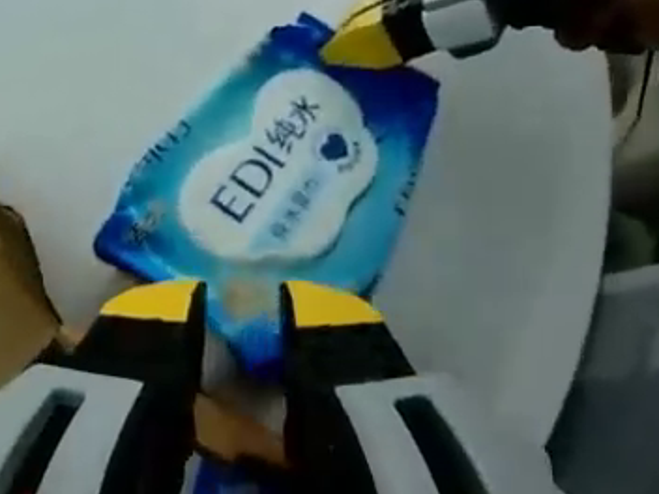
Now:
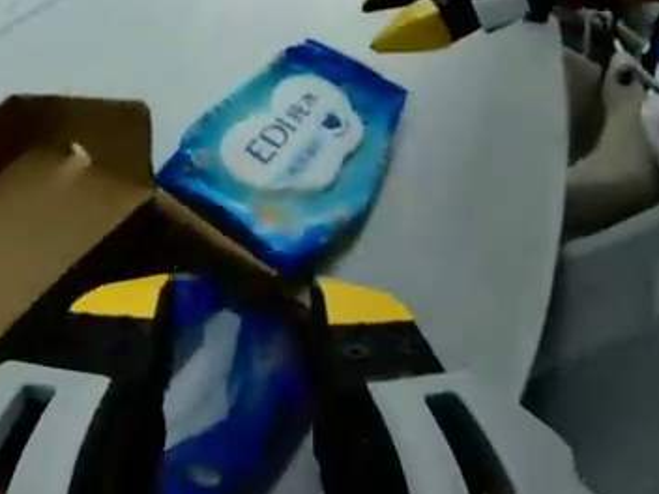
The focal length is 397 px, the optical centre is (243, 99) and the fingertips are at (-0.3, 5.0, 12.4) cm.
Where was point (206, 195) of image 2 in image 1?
[158, 273]
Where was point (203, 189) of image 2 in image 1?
[153, 265]
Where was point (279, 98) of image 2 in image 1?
[262, 110]
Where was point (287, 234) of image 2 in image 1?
[267, 328]
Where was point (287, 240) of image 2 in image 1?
[267, 336]
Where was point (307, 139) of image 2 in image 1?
[300, 178]
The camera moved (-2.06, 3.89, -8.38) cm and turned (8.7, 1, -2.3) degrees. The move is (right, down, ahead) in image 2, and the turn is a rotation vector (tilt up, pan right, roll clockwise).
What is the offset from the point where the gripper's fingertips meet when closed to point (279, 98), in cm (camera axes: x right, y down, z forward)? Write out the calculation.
Match in image 1: (262, 110)
Lens distortion: small
Corrected for the turn = (262, 110) rotated by (-8.7, -1, 2.3) degrees = (254, 172)
Shift in y = 172 - 98 = 74 px
Pixels from centre = 172 - 99 = 73 px
Depth = (focal length * move down - pixels from centre * move ahead) / shift = (397 * 3.89 - 73 * (-8.38)) / 74 = (1544.33 - (-611.74)) / 74 = 2156.07 / 74 = 29.1 cm
Right of the camera = (x - centre x) * depth / focal length = (279 - 243) * 29.1 / 397 = 2.6 cm
Down from the camera = (y - centre y) * depth / focal length = (98 - 99) * 29.1 / 397 = -0.1 cm
From the fingertips = (right, down, depth) - fingertips = (2.6, -0.1, 29.1) - (-0.3, 5.0, 12.4) = (2.9, -5.1, 16.7) cm
Would closing now pinch that exact spot? no
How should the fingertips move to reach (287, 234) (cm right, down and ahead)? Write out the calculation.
Match in image 1: (267, 328)
Lens distortion: too large to triangulate
Estimated depth ~ 21.1 cm
Right of the camera ~ 2.4 cm
Down from the camera ~ 7.6 cm
From the fingertips = (right, down, depth) - fingertips = (2.4, 7.6, 21.1) - (-0.3, 5.0, 12.4) = (2.7, 2.6, 8.7) cm
Would closing now pinch that exact spot? no
